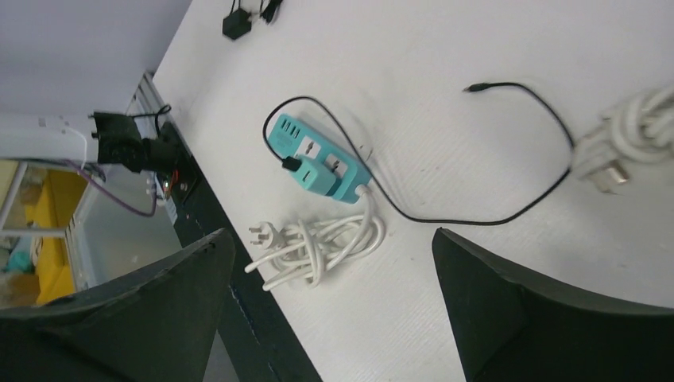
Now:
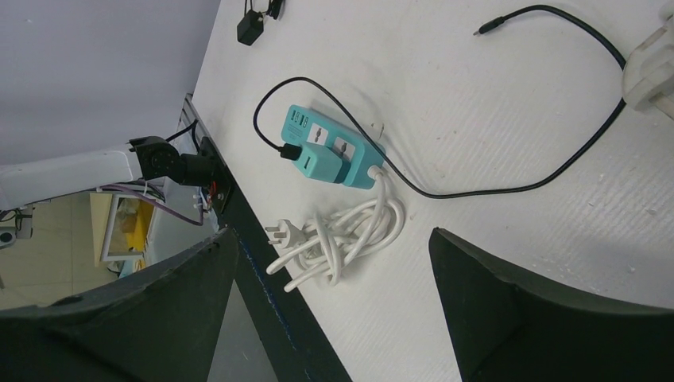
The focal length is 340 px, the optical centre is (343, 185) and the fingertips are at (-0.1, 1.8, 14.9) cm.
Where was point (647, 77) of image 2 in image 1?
[589, 160]
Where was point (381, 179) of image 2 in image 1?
[367, 197]
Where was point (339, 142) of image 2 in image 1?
[332, 158]
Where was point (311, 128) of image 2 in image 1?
[303, 140]
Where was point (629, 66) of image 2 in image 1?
[578, 148]
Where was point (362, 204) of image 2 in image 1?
[348, 217]
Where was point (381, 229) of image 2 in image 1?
[364, 242]
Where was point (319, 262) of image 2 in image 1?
[297, 264]
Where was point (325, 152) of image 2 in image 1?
[321, 167]
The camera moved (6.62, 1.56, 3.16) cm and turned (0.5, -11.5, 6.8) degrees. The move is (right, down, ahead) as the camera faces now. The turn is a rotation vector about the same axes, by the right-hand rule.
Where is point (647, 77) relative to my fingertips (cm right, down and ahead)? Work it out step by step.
In image 1: (589, 160)
Lens distortion: small
Without the rotation = (589, 160) rotated by (-0.5, 11.5, -6.8) degrees = (706, 119)
Shift in x = 706 − 647 = 59 px
Pixels from centre = 706 − 343 = 363 px
Depth = (focal length × move right − pixels from centre × move ahead) ÷ shift = (340 × 6.62 − 363 × 3.16) ÷ 59 = (2250.8 − 1147.08) ÷ 59 = 1103.72 ÷ 59 = 18.7 cm
Right of the camera = (x − centre x) × depth ÷ focal length = (647 − 343) × 18.7 ÷ 340 = 16.7 cm
Down from the camera = (y − centre y) × depth ÷ focal length = (77 − 185) × 18.7 ÷ 340 = -5.9 cm
From the fingertips = (right, down, depth) − fingertips = (16.7, -5.9, 18.7) − (-0.1, 1.8, 14.9) = (16.8, -7.7, 3.8) cm
Between the fingers? no
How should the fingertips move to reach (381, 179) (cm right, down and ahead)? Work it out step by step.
In image 1: (367, 197)
Lens distortion: small
Without the rotation = (367, 197) rotated by (-0.5, 11.5, -6.8) degrees = (439, 193)
Shift in x = 439 − 381 = 58 px
Pixels from centre = 439 − 343 = 96 px
Depth = (focal length × move right − pixels from centre × move ahead) ÷ shift = (340 × 6.62 − 96 × 3.16) ÷ 58 = (2250.8 − 303.36) ÷ 58 = 1947.44 ÷ 58 = 33.6 cm
Right of the camera = (x − centre x) × depth ÷ focal length = (381 − 343) × 33.6 ÷ 340 = 3.8 cm
Down from the camera = (y − centre y) × depth ÷ focal length = (179 − 185) × 33.6 ÷ 340 = -0.6 cm
From the fingertips = (right, down, depth) − fingertips = (3.8, -0.6, 33.6) − (-0.1, 1.8, 14.9) = (3.9, -2.4, 18.7) cm
Between the fingers? no
